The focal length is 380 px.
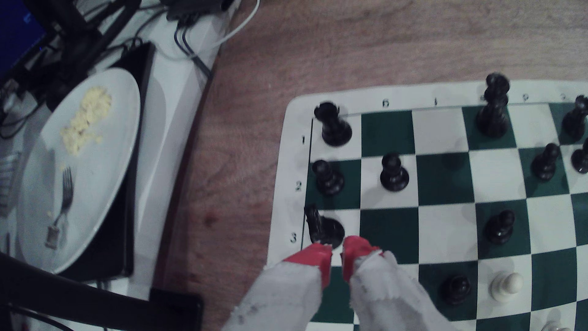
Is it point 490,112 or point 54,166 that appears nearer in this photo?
point 490,112

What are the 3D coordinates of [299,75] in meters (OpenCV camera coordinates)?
(-0.008, -0.082, 0.309)

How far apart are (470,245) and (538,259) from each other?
0.162ft

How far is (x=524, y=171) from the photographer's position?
0.21 meters

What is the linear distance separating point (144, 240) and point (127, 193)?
0.147 feet

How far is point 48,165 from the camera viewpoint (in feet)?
1.18

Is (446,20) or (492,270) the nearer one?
(492,270)

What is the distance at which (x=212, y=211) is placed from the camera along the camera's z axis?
274mm

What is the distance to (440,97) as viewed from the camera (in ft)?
0.84

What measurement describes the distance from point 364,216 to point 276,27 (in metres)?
0.22

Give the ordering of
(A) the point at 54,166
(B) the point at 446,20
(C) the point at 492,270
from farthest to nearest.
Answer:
1. (A) the point at 54,166
2. (B) the point at 446,20
3. (C) the point at 492,270

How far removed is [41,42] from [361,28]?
1.865 feet

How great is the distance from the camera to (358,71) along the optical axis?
0.29 meters

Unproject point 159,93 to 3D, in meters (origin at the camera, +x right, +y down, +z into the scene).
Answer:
(-0.163, -0.087, 0.375)

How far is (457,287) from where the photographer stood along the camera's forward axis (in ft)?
0.60

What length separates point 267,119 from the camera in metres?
0.30

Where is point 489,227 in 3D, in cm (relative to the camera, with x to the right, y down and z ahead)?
(10.8, 3.3, 20.1)

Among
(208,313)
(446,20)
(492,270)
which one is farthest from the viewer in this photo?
(446,20)

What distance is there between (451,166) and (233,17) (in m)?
0.29

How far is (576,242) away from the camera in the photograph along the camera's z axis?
6.99 inches

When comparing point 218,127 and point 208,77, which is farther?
point 208,77

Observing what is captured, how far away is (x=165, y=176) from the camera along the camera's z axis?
335 millimetres

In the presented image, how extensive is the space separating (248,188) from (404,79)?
144 mm
